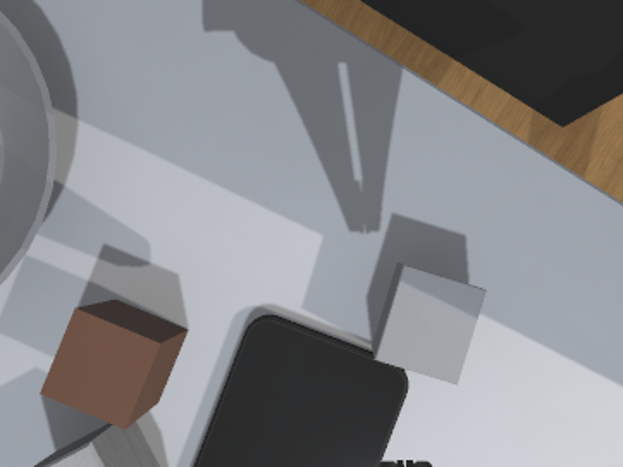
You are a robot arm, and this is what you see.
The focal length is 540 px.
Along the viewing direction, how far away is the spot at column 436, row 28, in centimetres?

92.7 centimetres.

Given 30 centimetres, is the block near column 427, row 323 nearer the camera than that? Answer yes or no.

Yes.

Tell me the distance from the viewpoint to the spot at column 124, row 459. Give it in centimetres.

21.6 centimetres.

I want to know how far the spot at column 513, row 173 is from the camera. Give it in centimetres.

23.0 centimetres.

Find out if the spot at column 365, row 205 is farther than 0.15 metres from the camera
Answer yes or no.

Yes.

